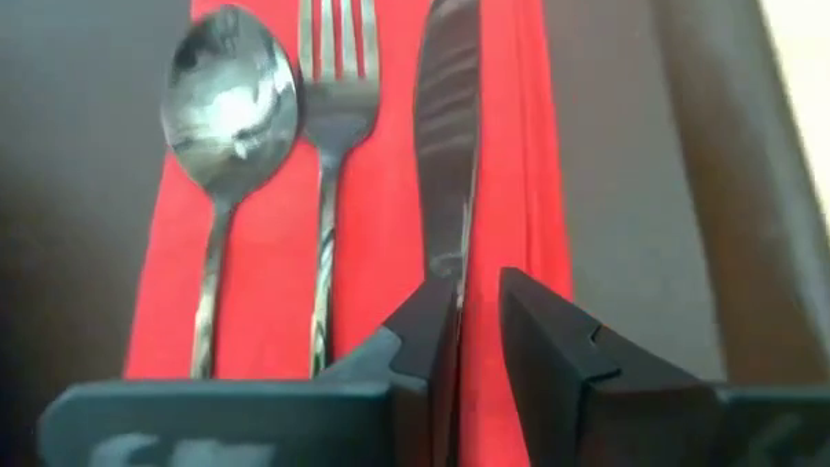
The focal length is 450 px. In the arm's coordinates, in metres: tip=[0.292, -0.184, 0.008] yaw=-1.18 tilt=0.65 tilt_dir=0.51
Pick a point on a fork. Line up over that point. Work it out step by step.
Fork: at (335, 135)
Where the gripper would land: (483, 296)
Offset right in the image: about -0.043 m
Offset up in the image: about 0.047 m
Image right, in the arm's axes = (cos(yaw), sin(yaw)) = (cos(-1.18), sin(-1.18)) = (0.381, -0.925)
Image up, in the arm's axes = (-sin(yaw), cos(yaw)) = (0.925, 0.381)
Move = offset right * image right + offset up * image up = -0.043 * (0.381, -0.925) + 0.047 * (0.925, 0.381) = (0.027, 0.058) m
New position = tip + move = (0.292, -0.184) + (0.027, 0.058) = (0.319, -0.126) m
Length of the move = sqrt(0.027^2 + 0.058^2) = 0.064 m
Lined up to begin with (within 0.02 m)? 0.064 >= 0.02, so no
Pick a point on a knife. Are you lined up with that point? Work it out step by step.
Knife: at (448, 150)
Where the gripper would land: (483, 296)
Offset right in the image: about -0.009 m
Offset up in the image: about 0.041 m
Image right, in the arm's axes = (cos(yaw), sin(yaw)) = (cos(-1.18), sin(-1.18)) = (0.381, -0.925)
Image up, in the arm's axes = (-sin(yaw), cos(yaw)) = (0.925, 0.381)
Move = offset right * image right + offset up * image up = -0.009 * (0.381, -0.925) + 0.041 * (0.925, 0.381) = (0.034, 0.024) m
New position = tip + move = (0.292, -0.184) + (0.034, 0.024) = (0.326, -0.160) m
Length of the move = sqrt(0.034^2 + 0.024^2) = 0.042 m
Lined up (within 0.02 m)? 0.042 >= 0.02, so no
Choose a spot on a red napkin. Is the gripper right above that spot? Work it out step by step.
Red napkin: at (386, 219)
Where the gripper would land: (483, 296)
Offset right in the image: about -0.027 m
Offset up in the image: about 0.022 m
Image right, in the arm's axes = (cos(yaw), sin(yaw)) = (cos(-1.18), sin(-1.18)) = (0.381, -0.925)
Image up, in the arm's axes = (-sin(yaw), cos(yaw)) = (0.925, 0.381)
Move = offset right * image right + offset up * image up = -0.027 * (0.381, -0.925) + 0.022 * (0.925, 0.381) = (0.010, 0.033) m
New position = tip + move = (0.292, -0.184) + (0.010, 0.033) = (0.302, -0.151) m
Length of the move = sqrt(0.010^2 + 0.033^2) = 0.034 m
Lined up (within 0.02 m)? 0.034 >= 0.02, so no
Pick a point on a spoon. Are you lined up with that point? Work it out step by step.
Spoon: at (226, 95)
Where the gripper would land: (483, 296)
Offset right in the image: about -0.073 m
Offset up in the image: about 0.057 m
Image right, in the arm's axes = (cos(yaw), sin(yaw)) = (cos(-1.18), sin(-1.18)) = (0.381, -0.925)
Image up, in the arm's axes = (-sin(yaw), cos(yaw)) = (0.925, 0.381)
Move = offset right * image right + offset up * image up = -0.073 * (0.381, -0.925) + 0.057 * (0.925, 0.381) = (0.025, 0.089) m
New position = tip + move = (0.292, -0.184) + (0.025, 0.089) = (0.317, -0.095) m
Length of the move = sqrt(0.025^2 + 0.089^2) = 0.092 m
Lined up (within 0.02 m)? 0.092 >= 0.02, so no
